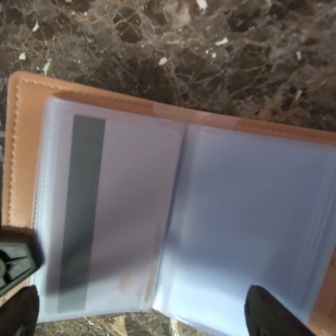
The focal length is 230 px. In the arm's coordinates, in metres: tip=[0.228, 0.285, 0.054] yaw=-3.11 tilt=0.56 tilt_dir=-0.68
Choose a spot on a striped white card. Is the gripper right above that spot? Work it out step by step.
Striped white card: at (126, 205)
Going straight down, the gripper lands at: (154, 273)
Gap right in the picture ≈ -0.009 m
Gap up in the picture ≈ 0.034 m
Picture right, in the arm's axes = (cos(yaw), sin(yaw)) = (cos(-3.11), sin(-3.11)) = (-1.000, -0.032)
Picture up, in the arm's axes = (-sin(yaw), cos(yaw)) = (0.032, -1.000)
Move = gap right × picture right + gap up × picture up = -0.009 × (-1.000, -0.032) + 0.034 × (0.032, -1.000) = (0.010, -0.034) m
New position = tip + move = (0.228, 0.285) + (0.010, -0.034) = (0.238, 0.251) m
Distance to move = √(0.010² + (-0.034)²) = 0.035 m
Lined up (within 0.02 m)? 0.035 ≥ 0.02, so no
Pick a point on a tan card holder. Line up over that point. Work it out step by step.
Tan card holder: at (25, 169)
Going straight down, the gripper lands at: (154, 273)
Gap right in the picture ≈ -0.049 m
Gap up in the picture ≈ 0.050 m
Picture right, in the arm's axes = (cos(yaw), sin(yaw)) = (cos(-3.11), sin(-3.11)) = (-1.000, -0.032)
Picture up, in the arm's axes = (-sin(yaw), cos(yaw)) = (0.032, -1.000)
Move = gap right × picture right + gap up × picture up = -0.049 × (-1.000, -0.032) + 0.050 × (0.032, -1.000) = (0.051, -0.048) m
New position = tip + move = (0.228, 0.285) + (0.051, -0.048) = (0.279, 0.237) m
Distance to move = √(0.051² + (-0.048)²) = 0.070 m
Lined up before moving (within 0.02 m)? 0.070 ≥ 0.02, so no
